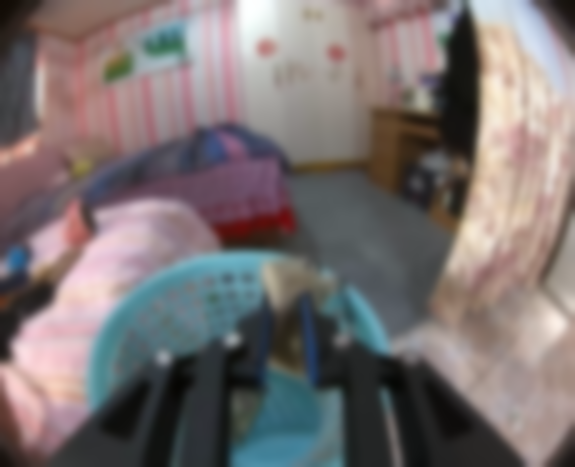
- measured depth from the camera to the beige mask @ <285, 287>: 11.4 centimetres
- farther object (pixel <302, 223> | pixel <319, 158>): Pixel <319, 158>
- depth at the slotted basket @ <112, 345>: 14.6 centimetres
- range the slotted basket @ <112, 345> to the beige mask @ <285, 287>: 18.4 centimetres
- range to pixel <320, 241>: 120.1 centimetres
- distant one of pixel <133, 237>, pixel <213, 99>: Pixel <213, 99>
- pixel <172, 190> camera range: 84.6 centimetres
